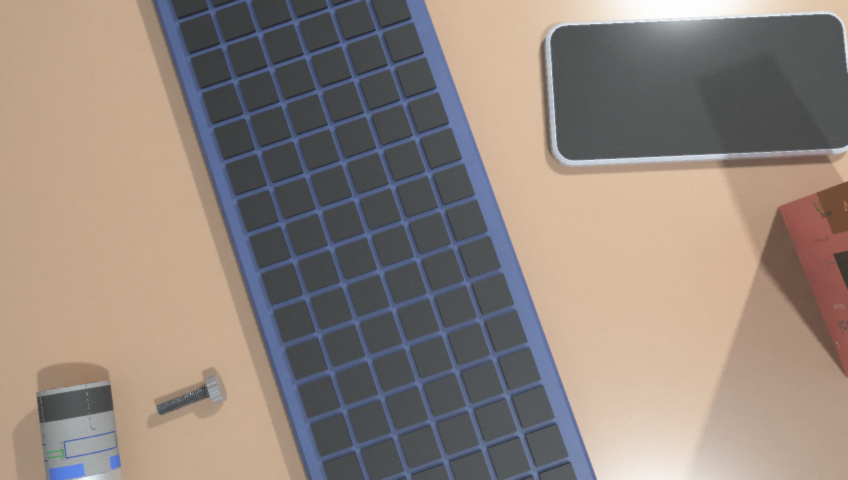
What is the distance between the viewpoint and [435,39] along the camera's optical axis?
17.09 inches

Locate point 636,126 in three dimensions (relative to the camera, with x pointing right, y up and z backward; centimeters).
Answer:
(10.7, 5.7, -43.4)

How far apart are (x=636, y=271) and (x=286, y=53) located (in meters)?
0.207

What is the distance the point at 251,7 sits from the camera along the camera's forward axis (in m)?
0.436

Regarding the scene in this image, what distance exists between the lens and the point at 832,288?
411mm

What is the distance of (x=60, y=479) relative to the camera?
1.287 ft

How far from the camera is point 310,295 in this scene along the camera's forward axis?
42.0cm

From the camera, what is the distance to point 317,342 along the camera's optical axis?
41.4cm

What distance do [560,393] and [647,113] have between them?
147 millimetres

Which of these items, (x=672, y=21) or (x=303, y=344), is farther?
(x=672, y=21)

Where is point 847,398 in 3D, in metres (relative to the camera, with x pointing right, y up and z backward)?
(0.210, -0.079, -0.427)

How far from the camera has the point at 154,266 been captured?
1.428 feet

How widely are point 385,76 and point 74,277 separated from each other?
186 mm

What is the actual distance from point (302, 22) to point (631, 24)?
0.547 feet

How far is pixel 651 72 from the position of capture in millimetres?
437

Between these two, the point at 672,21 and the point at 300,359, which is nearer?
the point at 300,359

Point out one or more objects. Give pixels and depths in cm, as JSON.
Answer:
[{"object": "bolt", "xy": [192, 397], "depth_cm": 41.8}]
